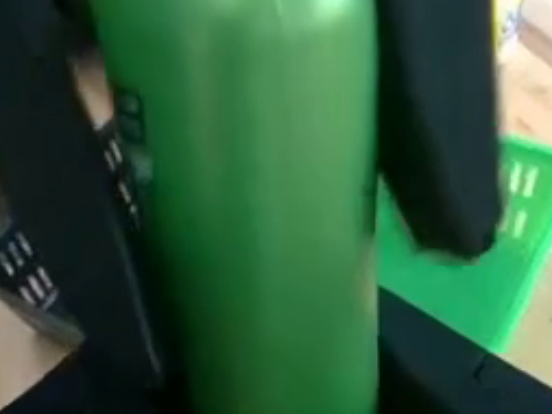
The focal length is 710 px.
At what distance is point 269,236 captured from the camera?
0.219 feet

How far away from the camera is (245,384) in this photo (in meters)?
0.074

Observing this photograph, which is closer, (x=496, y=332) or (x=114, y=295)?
(x=114, y=295)

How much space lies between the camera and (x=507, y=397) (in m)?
0.069

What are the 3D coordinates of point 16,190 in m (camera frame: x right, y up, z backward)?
(-0.026, 0.002, -0.067)

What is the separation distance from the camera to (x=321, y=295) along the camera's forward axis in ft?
0.230

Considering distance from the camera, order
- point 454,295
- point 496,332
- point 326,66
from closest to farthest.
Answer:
point 326,66, point 496,332, point 454,295

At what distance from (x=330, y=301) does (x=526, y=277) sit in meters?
0.247

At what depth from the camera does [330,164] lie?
0.215 ft

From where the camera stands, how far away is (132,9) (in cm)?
6.2

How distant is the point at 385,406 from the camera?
0.260ft

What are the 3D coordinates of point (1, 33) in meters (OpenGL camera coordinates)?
(-0.027, 0.017, -0.065)

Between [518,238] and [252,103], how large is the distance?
12.20 inches

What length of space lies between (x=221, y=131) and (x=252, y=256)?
1.2 cm

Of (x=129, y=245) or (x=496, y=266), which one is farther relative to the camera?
(x=496, y=266)

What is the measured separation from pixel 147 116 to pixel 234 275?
0.017 m

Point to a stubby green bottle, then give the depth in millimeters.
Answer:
[238,212], 66 millimeters

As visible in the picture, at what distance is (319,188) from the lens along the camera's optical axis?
0.217ft
